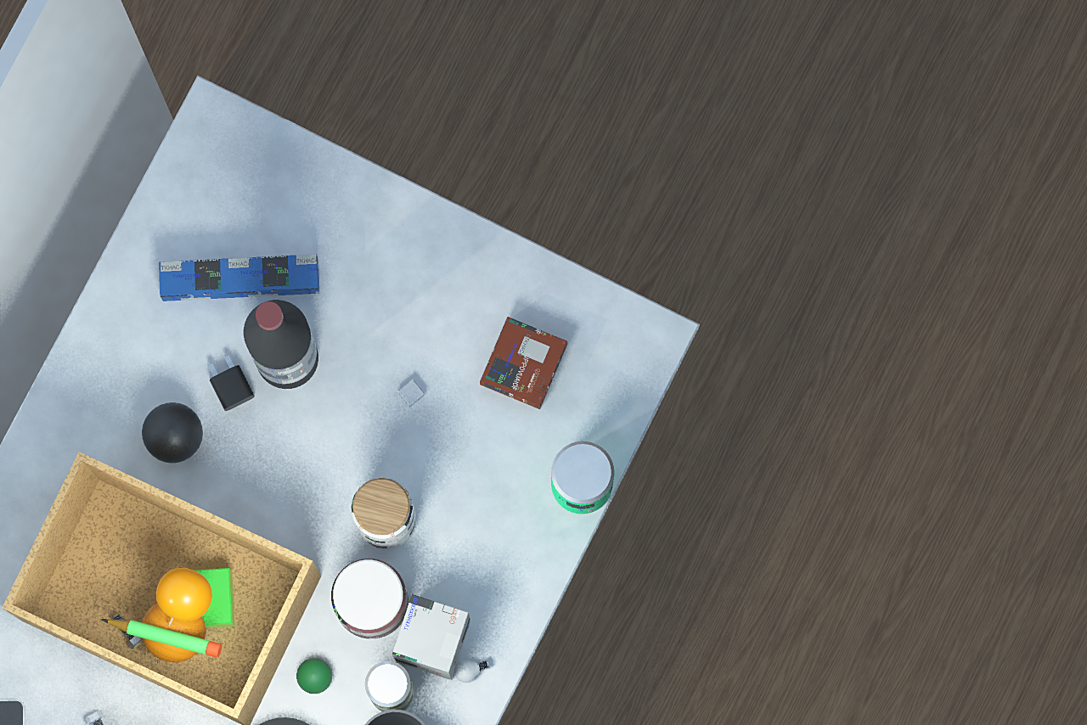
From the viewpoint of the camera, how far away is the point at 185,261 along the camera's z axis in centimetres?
441.5

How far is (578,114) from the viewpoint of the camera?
16.733ft

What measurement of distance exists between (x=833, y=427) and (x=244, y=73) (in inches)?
37.58

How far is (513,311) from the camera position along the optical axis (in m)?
4.443

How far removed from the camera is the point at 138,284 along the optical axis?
4.448 metres

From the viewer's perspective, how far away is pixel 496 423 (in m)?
4.421

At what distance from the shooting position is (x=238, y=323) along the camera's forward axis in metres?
4.440

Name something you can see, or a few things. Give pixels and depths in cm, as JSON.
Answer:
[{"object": "marker", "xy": [167, 637], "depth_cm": 425.1}, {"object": "bottle", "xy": [281, 344], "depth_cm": 421.1}]

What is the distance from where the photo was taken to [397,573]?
430.9cm

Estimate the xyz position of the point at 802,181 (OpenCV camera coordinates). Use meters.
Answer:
(0.359, -0.251, 5.085)

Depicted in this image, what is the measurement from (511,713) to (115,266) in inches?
36.11

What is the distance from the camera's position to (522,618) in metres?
4.383

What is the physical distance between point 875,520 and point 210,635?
1065mm

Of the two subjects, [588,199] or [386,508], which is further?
[588,199]

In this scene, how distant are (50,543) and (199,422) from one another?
23.7cm

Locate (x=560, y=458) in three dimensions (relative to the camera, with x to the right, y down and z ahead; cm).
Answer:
(2.0, 11.2, 430.3)

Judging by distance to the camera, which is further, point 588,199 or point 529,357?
point 588,199
